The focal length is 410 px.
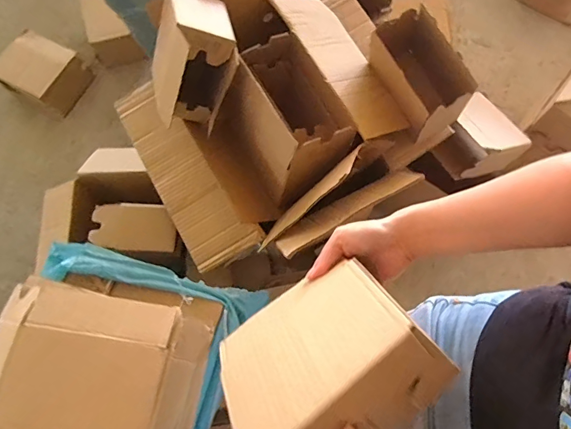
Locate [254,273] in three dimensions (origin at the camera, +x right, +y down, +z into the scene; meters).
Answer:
(-0.070, 0.137, 0.967)

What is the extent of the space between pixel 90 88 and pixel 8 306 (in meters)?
0.852

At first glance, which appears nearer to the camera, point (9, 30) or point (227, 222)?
point (227, 222)

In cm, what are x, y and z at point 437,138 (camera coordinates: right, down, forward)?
(29.4, -14.7, 77.0)

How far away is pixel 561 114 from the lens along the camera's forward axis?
0.842 meters

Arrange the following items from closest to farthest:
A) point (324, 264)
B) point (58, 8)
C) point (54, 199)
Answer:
1. point (324, 264)
2. point (54, 199)
3. point (58, 8)

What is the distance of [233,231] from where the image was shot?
29.29 inches

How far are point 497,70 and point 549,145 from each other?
0.411 metres

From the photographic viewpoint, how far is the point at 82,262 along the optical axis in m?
0.678

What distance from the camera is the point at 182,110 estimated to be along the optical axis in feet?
2.495

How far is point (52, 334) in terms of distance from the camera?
1.653 ft

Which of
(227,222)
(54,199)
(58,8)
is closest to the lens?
(227,222)

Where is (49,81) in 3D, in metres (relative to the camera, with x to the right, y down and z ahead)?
(-0.633, -0.357, 1.163)

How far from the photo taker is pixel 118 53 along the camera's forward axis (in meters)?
1.213

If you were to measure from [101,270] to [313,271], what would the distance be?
15.61 inches

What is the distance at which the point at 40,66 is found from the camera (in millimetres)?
1162

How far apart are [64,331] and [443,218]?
1.477 ft

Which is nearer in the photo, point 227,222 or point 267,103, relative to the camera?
point 267,103

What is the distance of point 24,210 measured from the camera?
1165 mm

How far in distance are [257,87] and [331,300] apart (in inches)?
15.76

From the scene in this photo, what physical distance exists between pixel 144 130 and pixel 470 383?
73.3 centimetres

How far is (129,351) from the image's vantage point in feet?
1.638

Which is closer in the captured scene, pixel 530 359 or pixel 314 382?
pixel 314 382
